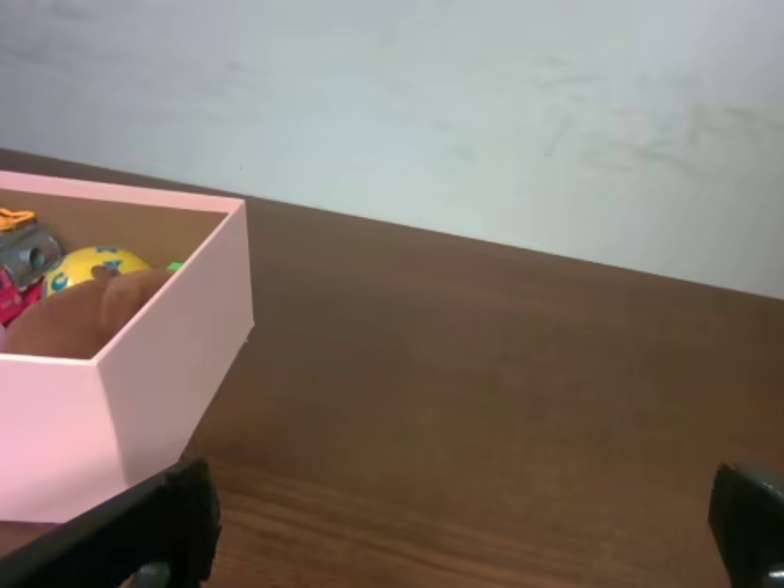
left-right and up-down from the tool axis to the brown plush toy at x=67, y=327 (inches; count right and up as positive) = [-8, -2]
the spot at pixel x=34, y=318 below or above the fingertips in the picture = above
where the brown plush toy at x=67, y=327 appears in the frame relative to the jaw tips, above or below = above
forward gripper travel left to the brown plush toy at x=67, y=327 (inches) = 7
